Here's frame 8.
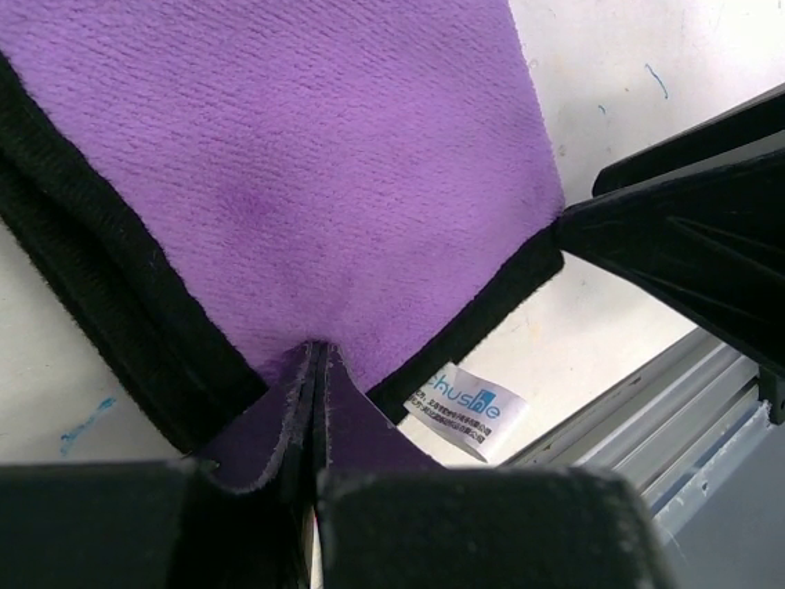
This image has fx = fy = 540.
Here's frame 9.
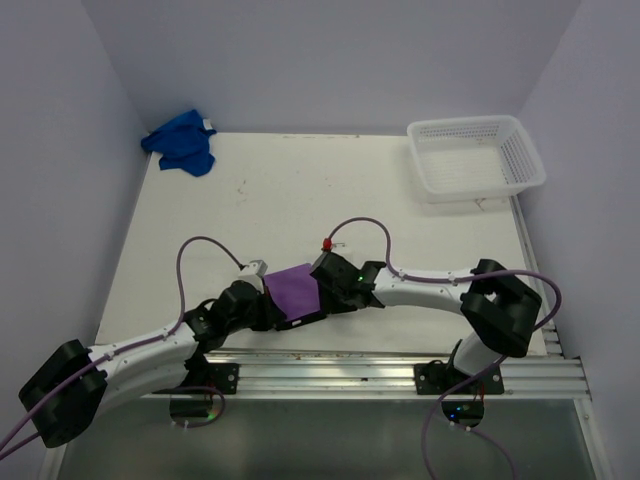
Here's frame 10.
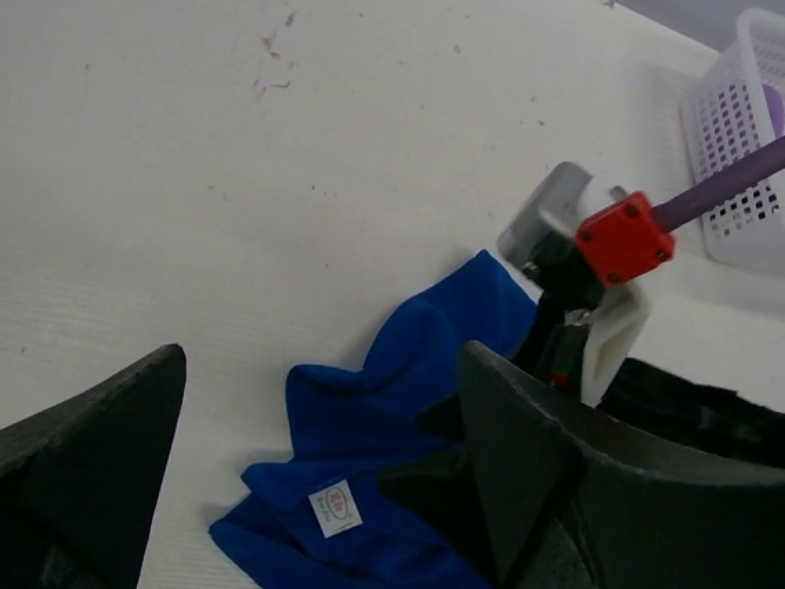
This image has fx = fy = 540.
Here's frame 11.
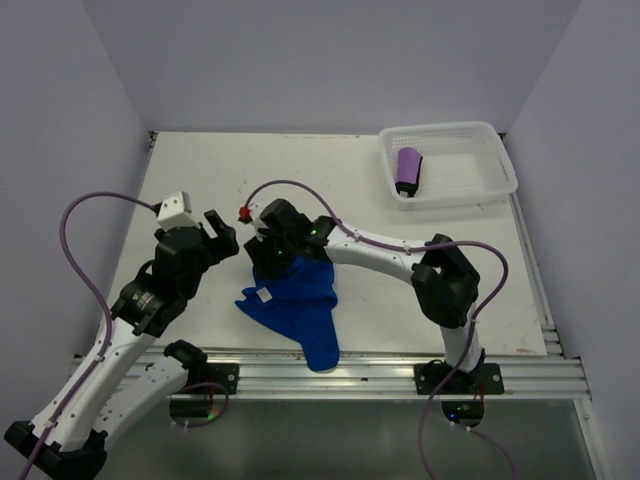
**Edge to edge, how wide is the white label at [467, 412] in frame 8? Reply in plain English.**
My estimate is 20 mm.

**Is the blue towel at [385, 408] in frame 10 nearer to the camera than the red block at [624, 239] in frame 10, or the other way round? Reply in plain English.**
Going with the red block.

